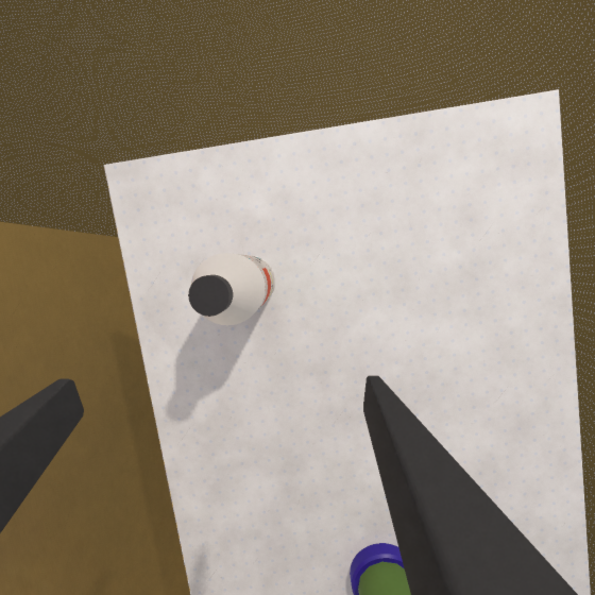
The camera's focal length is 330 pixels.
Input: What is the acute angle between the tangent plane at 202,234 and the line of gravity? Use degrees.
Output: 90
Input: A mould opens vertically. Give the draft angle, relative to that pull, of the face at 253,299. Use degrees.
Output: 28
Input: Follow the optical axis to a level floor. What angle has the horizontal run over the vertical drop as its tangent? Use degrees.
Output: 6
